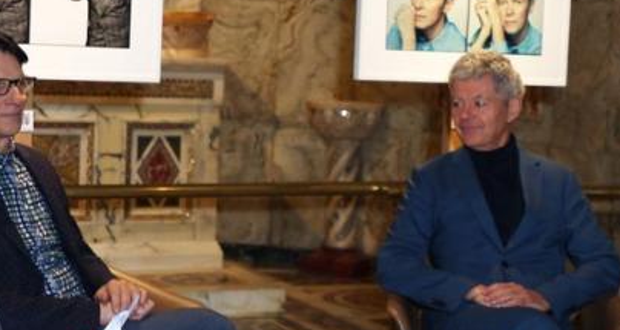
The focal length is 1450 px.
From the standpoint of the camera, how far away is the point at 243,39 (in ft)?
32.1

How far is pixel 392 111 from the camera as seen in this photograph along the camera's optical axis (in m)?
9.60

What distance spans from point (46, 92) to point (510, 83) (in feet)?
14.5

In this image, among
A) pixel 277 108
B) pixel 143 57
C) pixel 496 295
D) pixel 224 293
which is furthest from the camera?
pixel 277 108

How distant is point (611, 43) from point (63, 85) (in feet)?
10.3

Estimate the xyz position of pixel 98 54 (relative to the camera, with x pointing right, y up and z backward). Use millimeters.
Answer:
(-747, 393, -5165)

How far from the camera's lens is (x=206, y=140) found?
871cm

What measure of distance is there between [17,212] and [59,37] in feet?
3.86

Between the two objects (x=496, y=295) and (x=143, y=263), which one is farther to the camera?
(x=143, y=263)

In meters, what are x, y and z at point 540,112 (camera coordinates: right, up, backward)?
(1.39, 0.31, -8.67)

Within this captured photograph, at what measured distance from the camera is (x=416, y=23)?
5621mm

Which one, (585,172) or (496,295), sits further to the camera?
(585,172)

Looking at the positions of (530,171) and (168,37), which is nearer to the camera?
(530,171)

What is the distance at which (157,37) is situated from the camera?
5.25m

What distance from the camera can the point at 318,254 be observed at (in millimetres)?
9382

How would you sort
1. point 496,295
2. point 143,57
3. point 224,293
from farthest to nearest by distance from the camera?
point 224,293, point 143,57, point 496,295

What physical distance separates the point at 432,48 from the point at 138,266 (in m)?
3.28

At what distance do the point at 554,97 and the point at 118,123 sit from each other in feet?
8.45

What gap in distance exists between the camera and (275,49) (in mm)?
9803

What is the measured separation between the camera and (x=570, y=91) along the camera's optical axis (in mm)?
8354

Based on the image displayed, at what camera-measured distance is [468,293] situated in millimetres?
4432

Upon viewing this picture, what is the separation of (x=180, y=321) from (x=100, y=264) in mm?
444

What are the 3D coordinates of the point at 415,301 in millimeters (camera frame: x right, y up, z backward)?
(333, -431, -4570)
